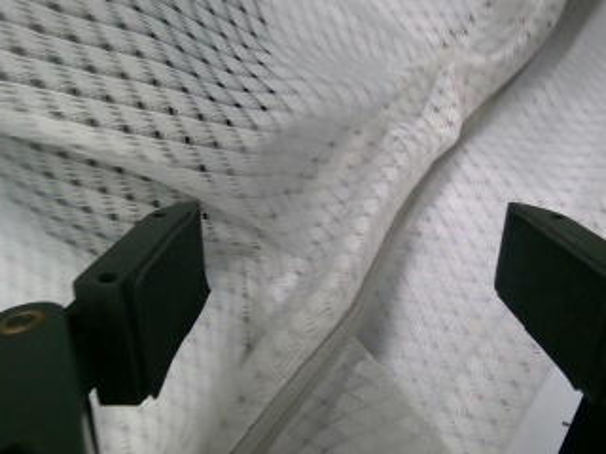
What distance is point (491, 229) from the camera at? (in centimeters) about 15 centimetres
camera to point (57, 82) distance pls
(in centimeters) about 10 centimetres
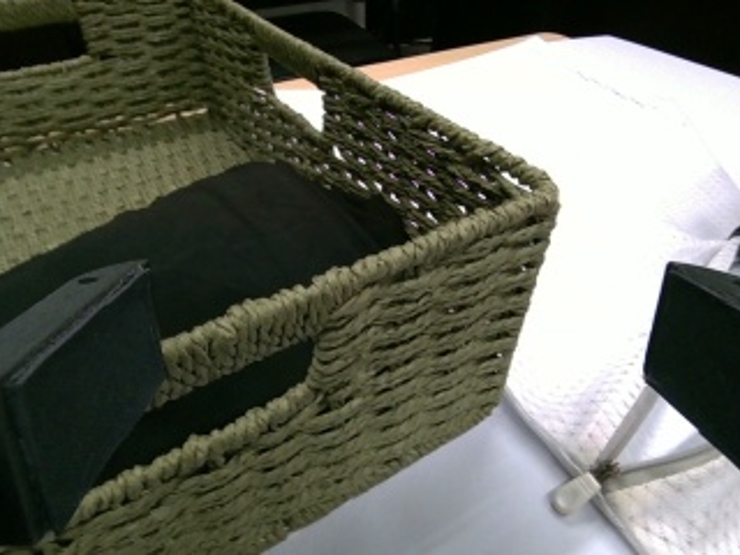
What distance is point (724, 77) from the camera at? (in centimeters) about 58 centimetres
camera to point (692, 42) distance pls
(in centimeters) about 93 centimetres
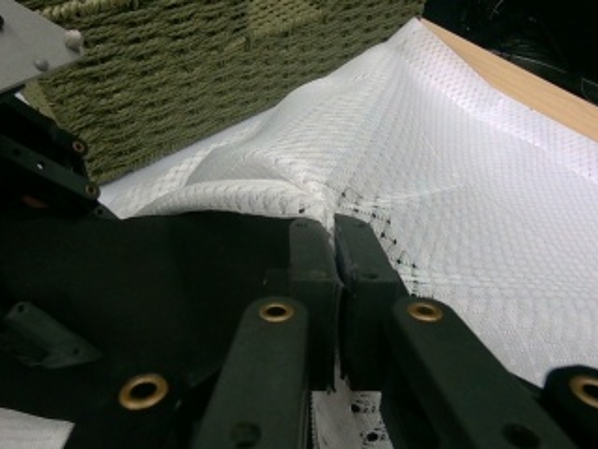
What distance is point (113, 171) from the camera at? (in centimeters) about 30 centimetres
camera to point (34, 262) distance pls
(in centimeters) about 16 centimetres
